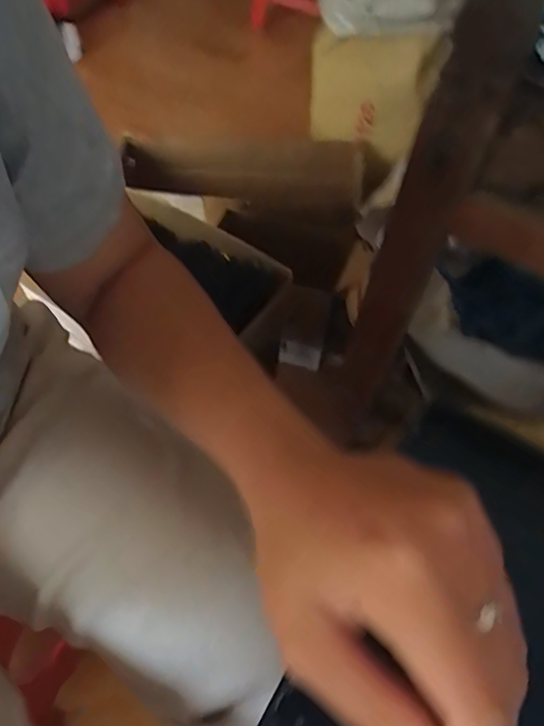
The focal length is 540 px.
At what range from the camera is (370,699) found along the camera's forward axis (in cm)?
15.6

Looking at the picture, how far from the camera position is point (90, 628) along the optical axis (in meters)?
0.326

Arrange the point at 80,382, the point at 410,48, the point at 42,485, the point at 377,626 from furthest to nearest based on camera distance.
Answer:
the point at 410,48 > the point at 80,382 > the point at 42,485 > the point at 377,626

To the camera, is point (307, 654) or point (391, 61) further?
point (391, 61)

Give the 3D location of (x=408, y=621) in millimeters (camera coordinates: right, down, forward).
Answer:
(37, 71, 147)

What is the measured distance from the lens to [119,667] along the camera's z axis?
13.10 inches

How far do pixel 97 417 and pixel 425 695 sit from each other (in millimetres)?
297

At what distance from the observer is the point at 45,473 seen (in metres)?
0.364

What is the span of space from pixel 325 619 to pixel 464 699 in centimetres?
4.3

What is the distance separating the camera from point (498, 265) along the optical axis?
0.736m

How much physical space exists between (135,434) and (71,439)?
0.048m

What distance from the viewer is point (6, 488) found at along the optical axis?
1.187 feet

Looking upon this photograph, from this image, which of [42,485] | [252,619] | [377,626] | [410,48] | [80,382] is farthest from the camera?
[410,48]

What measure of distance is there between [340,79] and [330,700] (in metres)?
1.161

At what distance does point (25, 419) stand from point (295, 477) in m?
0.270

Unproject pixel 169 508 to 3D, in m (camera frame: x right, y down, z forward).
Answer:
(-0.063, 0.089, 0.328)

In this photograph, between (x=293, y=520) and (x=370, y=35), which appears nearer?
(x=293, y=520)

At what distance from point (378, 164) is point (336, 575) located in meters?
1.084

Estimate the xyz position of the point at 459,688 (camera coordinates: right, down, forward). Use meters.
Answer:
(0.049, 0.085, 0.141)

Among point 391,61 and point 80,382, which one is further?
point 391,61

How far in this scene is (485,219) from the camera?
38.0 cm

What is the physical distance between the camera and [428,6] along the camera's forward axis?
886 mm

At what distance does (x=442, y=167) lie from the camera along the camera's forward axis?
36.7 centimetres
